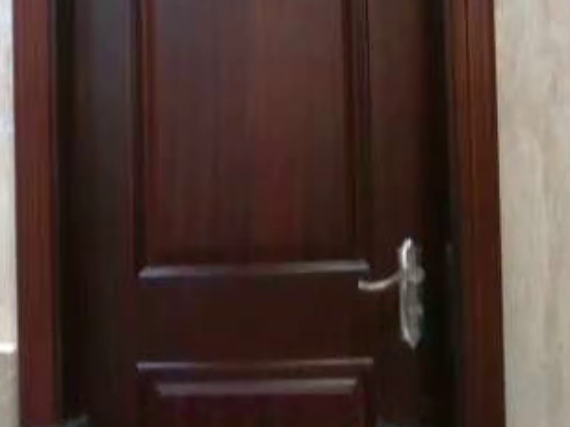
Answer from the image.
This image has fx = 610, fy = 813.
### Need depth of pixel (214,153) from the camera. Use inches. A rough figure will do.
43

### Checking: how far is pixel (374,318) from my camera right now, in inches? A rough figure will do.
44

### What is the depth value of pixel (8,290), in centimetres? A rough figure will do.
97

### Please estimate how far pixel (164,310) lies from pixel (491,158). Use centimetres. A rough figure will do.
59

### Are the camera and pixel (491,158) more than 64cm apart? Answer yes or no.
yes

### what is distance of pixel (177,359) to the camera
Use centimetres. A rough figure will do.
108

